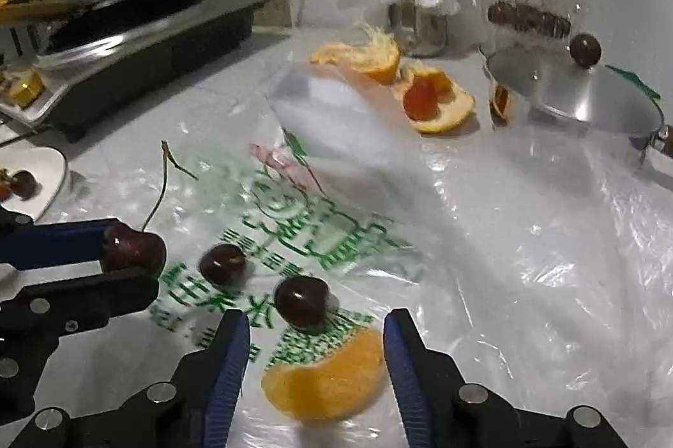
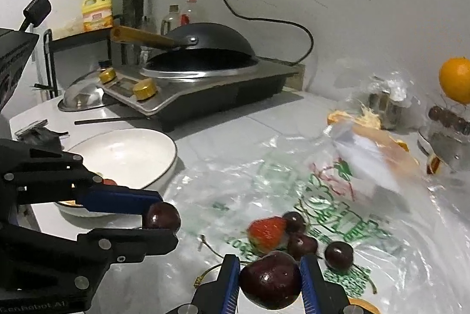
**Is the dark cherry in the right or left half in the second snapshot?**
right

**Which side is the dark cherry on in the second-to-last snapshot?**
left

